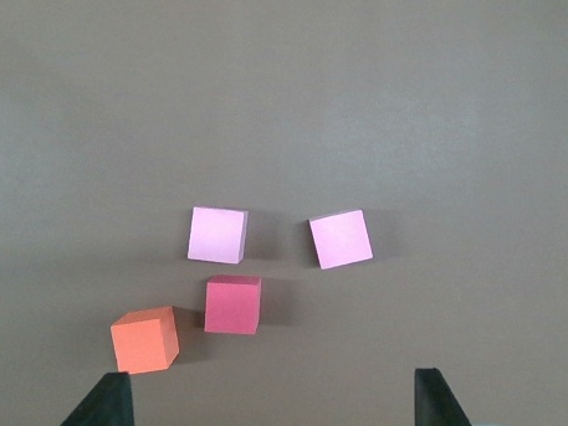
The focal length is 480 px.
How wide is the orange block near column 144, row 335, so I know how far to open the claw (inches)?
roughly 3.0in

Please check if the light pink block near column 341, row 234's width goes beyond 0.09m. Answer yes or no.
no

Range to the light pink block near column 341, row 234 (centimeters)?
The depth is 56.6cm.

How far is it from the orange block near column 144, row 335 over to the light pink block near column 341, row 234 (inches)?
Roughly 10.3in in a straight line.

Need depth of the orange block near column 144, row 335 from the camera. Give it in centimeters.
Looks like 56.5cm.

